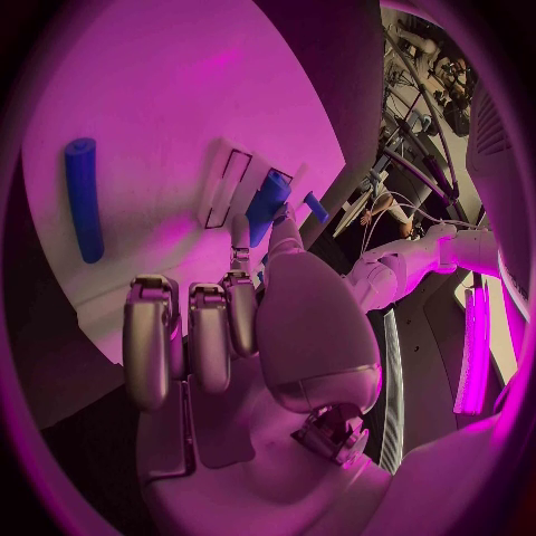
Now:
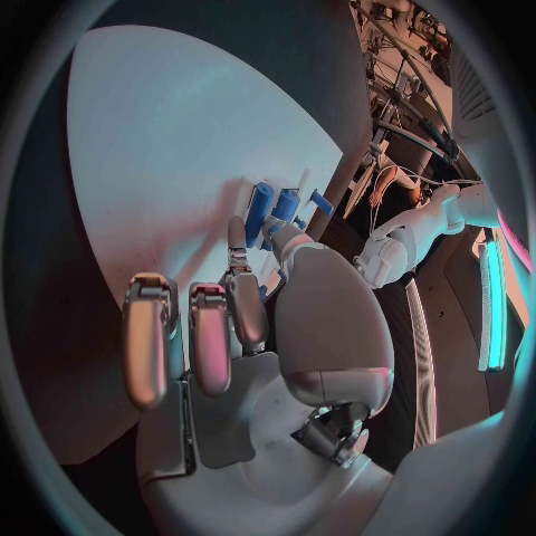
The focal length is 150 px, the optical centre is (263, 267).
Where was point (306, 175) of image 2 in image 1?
[303, 170]
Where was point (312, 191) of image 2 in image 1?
[307, 192]
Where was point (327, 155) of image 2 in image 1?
[330, 159]
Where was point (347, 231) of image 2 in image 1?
[335, 251]
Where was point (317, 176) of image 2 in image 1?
[315, 178]
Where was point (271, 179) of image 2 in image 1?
[263, 153]
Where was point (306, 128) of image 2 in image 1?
[313, 113]
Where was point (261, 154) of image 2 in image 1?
[255, 119]
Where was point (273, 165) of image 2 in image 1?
[267, 139]
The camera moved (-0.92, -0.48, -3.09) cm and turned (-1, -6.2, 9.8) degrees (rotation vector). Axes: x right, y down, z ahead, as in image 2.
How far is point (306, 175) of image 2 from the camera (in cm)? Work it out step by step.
Same point in image 1: (303, 170)
Lens distortion: too large to triangulate
Estimated depth ≈ 19.4 cm
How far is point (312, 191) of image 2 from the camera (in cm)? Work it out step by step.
Same point in image 1: (307, 192)
Lens distortion: too large to triangulate
Estimated depth ≈ 23.8 cm
